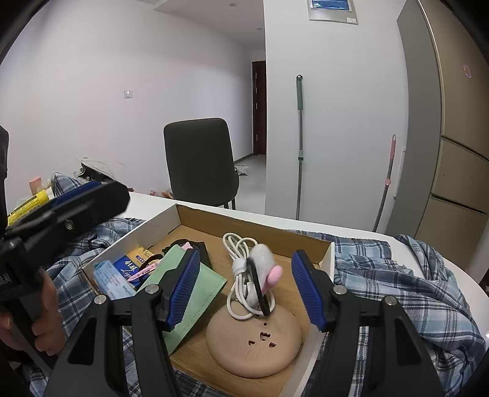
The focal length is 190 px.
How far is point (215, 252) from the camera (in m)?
0.245
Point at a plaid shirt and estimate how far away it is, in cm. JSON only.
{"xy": [397, 275], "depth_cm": 16.0}
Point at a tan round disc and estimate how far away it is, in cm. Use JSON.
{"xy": [254, 345], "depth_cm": 12.2}
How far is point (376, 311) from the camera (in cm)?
5.9
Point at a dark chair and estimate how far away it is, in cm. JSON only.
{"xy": [198, 162], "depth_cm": 96.2}
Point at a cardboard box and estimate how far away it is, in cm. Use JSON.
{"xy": [329, 253], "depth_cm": 19.1}
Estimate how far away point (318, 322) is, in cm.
6.5
